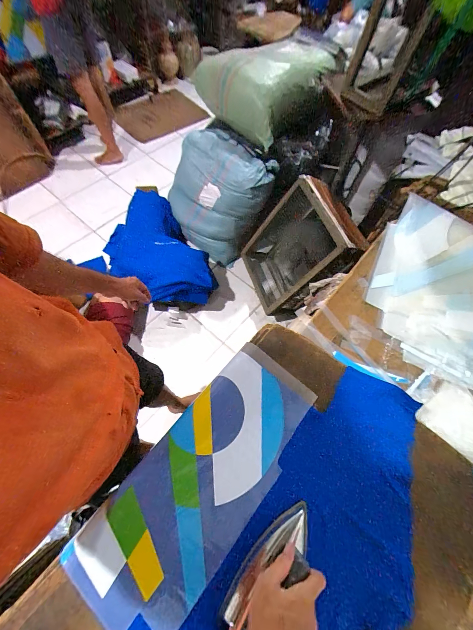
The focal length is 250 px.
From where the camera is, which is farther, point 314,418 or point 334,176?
point 334,176

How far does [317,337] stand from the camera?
68.3 centimetres

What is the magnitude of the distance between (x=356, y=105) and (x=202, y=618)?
1.81 metres

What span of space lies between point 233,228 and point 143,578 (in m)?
1.42

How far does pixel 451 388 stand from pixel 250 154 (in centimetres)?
126.3

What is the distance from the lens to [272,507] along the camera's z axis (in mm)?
489

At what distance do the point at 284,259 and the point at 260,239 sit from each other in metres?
0.20

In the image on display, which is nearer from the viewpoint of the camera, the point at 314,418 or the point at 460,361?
the point at 314,418

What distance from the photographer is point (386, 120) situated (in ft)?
4.57

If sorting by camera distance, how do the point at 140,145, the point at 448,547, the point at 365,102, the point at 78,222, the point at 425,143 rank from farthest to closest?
the point at 140,145, the point at 78,222, the point at 365,102, the point at 425,143, the point at 448,547

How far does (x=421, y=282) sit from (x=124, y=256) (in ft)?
5.07

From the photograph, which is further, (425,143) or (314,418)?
(425,143)

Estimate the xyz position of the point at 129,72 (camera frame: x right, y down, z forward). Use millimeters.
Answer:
(-825, -1875, 1960)

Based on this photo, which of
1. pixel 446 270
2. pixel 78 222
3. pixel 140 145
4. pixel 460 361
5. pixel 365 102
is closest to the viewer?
pixel 460 361

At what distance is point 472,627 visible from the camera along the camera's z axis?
430 mm

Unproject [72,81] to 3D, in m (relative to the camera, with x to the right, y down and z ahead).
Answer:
(-1.137, -1.618, 1.762)

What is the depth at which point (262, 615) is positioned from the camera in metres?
0.32

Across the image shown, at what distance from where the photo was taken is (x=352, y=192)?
205.9 cm

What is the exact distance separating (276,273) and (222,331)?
51.1 cm

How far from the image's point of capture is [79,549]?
17.15 inches

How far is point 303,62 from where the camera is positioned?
4.089ft

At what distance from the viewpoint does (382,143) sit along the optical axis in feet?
5.11

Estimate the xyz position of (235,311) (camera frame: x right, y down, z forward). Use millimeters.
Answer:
(-3, -20, 1577)
